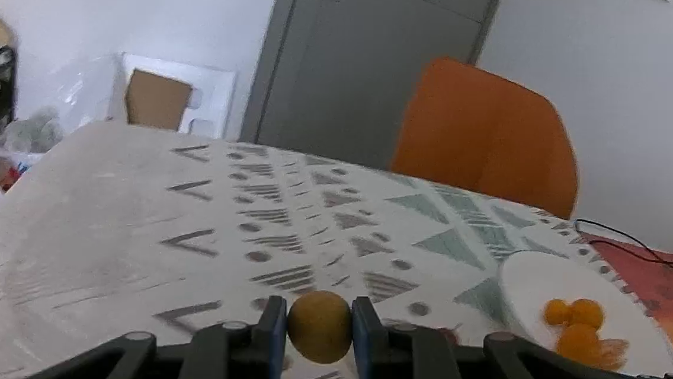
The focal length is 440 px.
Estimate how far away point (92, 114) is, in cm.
139.0
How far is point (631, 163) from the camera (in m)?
0.99
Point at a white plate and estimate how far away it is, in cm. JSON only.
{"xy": [534, 279], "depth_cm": 39.3}
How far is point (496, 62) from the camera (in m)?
1.66
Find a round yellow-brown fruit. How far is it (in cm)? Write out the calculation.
Position in the image: (320, 319)
Edges: (319, 291), (319, 363)
Size in the image = 363 - 291 = 72 px
Physical size ≈ 2.3 cm
Depth = focal length * physical size / size in the image = 440 * 2.3 / 72 = 14.1 cm
